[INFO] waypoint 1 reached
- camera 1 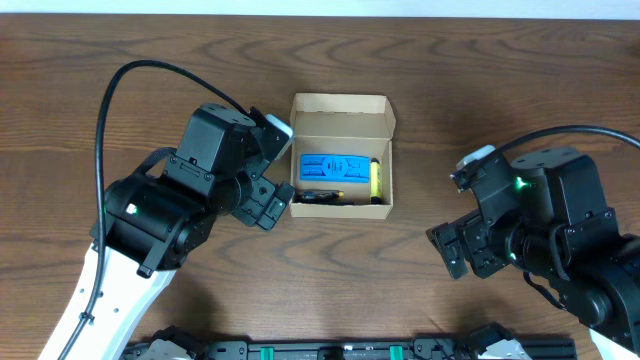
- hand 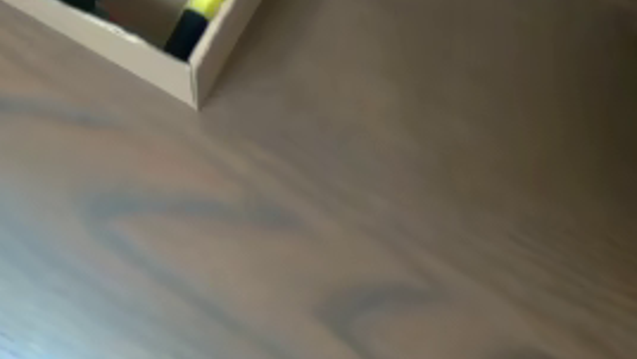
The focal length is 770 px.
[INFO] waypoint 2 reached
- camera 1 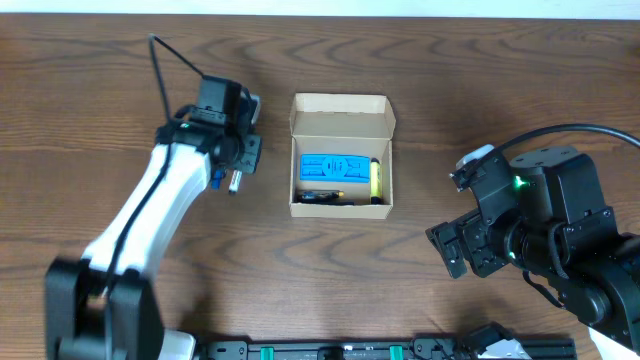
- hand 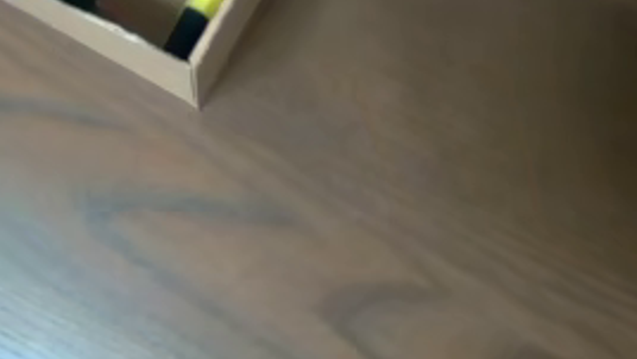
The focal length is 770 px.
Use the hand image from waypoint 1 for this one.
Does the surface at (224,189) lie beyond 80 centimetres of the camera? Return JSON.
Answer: {"value": false}
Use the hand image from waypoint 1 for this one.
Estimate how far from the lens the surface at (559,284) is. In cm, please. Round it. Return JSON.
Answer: {"value_cm": 43}
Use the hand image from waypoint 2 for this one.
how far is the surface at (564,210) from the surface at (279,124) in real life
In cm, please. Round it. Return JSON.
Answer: {"value_cm": 16}
